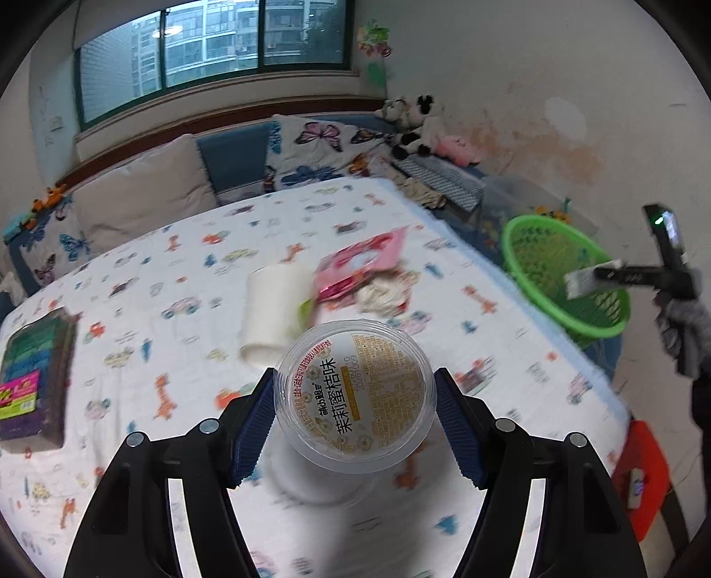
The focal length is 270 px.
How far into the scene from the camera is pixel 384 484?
177 mm

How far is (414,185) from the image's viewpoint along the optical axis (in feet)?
3.600

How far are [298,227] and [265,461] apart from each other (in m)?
0.337

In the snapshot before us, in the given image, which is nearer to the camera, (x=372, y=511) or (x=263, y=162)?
(x=372, y=511)

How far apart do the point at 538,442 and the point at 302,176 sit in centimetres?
116.9

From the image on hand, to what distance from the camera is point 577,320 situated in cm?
26.9

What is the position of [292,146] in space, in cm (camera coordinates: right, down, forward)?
(-26.0, -65.6, 99.3)

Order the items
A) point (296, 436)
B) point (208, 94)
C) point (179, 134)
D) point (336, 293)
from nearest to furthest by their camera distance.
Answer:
1. point (296, 436)
2. point (336, 293)
3. point (179, 134)
4. point (208, 94)

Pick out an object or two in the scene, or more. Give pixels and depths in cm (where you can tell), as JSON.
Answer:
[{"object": "dark book", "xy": [32, 377]}, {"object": "table", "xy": [510, 355], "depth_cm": 26.4}, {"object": "white paper cup", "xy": [275, 313], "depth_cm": 22.2}, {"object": "clear plastic cup", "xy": [353, 391]}, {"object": "pink wrapper", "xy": [361, 262], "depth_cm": 24.9}]

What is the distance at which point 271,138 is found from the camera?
98.5 cm

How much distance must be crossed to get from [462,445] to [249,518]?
177 mm

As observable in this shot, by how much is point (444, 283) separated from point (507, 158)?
1023 mm

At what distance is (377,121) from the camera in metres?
1.206

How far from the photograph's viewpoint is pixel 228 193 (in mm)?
1042

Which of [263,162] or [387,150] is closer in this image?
[263,162]

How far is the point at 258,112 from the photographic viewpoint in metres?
1.113

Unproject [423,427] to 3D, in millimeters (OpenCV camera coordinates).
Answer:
(31, 57, 113)

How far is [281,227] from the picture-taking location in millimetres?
415
